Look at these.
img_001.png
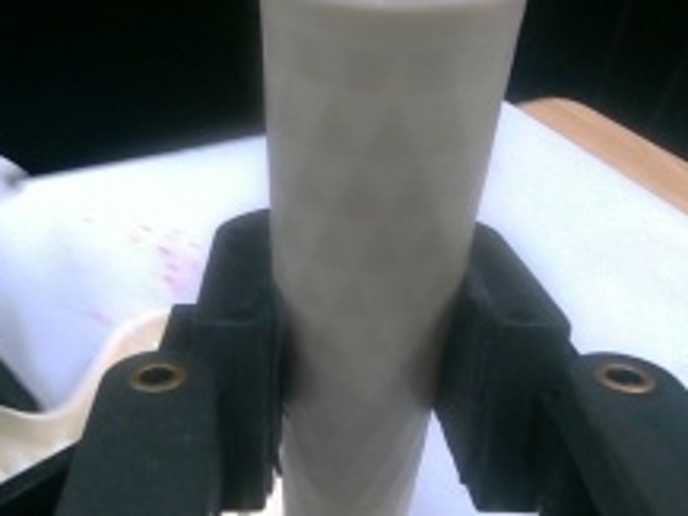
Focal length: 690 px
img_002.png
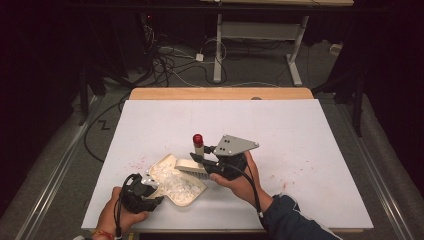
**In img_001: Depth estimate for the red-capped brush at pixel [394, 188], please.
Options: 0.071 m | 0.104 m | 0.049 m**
0.071 m

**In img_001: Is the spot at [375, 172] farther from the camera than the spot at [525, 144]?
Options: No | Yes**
No

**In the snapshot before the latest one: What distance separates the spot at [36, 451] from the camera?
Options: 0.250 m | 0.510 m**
0.250 m

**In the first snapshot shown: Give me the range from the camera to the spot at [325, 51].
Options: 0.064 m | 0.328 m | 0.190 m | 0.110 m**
0.064 m

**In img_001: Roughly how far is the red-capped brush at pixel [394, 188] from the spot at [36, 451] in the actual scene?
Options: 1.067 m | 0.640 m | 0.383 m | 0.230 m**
0.230 m

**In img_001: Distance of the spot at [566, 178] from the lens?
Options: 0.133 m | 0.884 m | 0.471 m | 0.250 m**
0.471 m

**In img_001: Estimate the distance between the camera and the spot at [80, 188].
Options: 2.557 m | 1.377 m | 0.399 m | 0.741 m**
0.399 m

